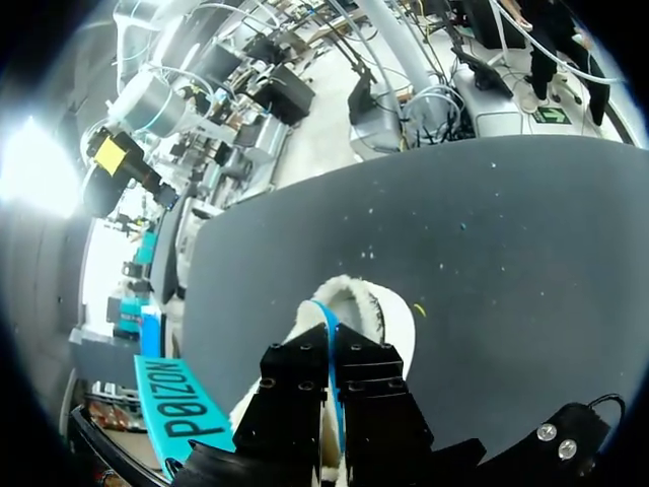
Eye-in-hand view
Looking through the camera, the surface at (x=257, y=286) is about 28.5cm away.
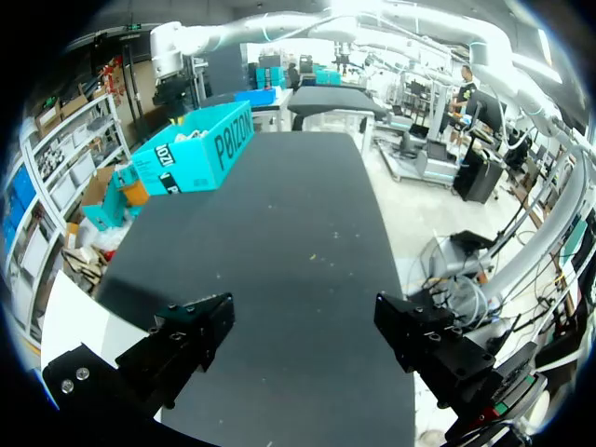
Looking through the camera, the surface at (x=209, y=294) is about 29.8cm away.
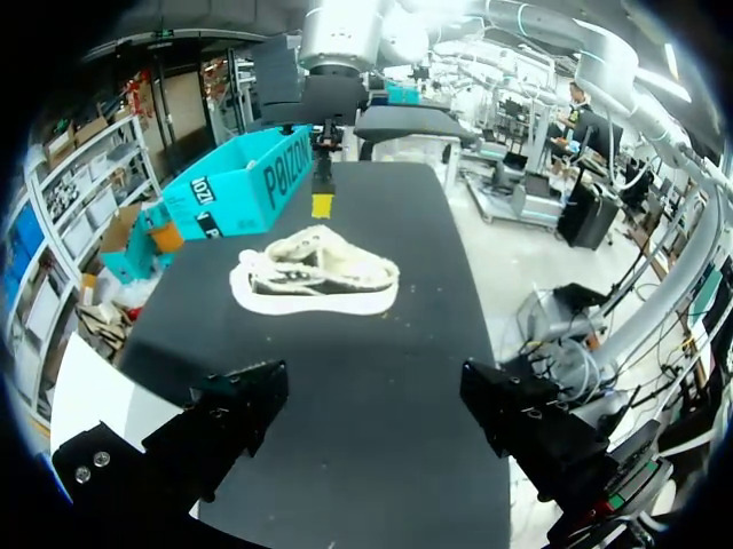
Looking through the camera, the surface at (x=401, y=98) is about 208.3cm away.
